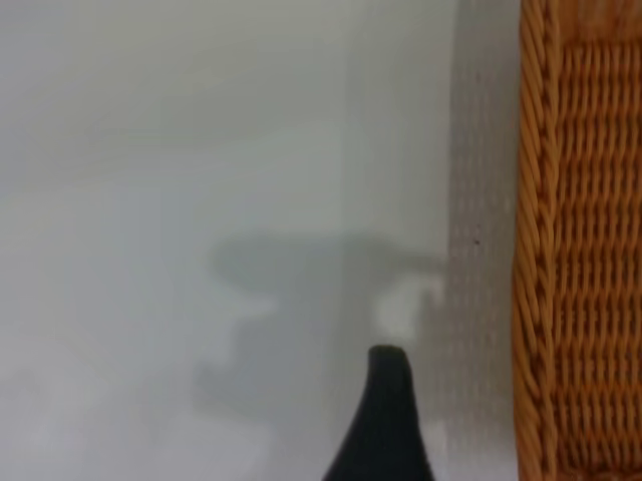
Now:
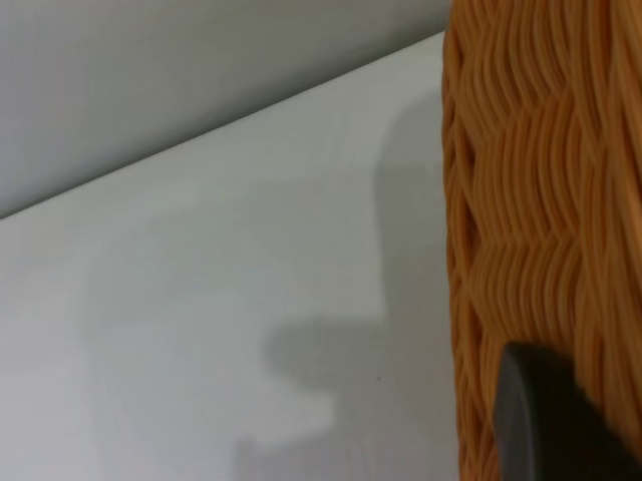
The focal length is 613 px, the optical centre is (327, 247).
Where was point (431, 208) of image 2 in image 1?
out of view
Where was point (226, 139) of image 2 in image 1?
out of view
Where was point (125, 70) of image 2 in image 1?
out of view
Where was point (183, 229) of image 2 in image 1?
out of view
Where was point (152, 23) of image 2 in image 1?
out of view
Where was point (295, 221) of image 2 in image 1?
out of view
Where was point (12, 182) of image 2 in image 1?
out of view
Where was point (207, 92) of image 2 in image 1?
out of view
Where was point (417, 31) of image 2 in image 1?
out of view
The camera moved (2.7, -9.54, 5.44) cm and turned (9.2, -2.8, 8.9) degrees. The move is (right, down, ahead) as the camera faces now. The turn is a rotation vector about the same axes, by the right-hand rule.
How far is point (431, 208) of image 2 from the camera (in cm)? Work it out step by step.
Same point in image 1: out of view, so can't triangulate
Estimated depth: about 32.6 cm
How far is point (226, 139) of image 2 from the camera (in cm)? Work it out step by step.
Same point in image 1: out of view, so can't triangulate
Estimated depth: about 34.7 cm
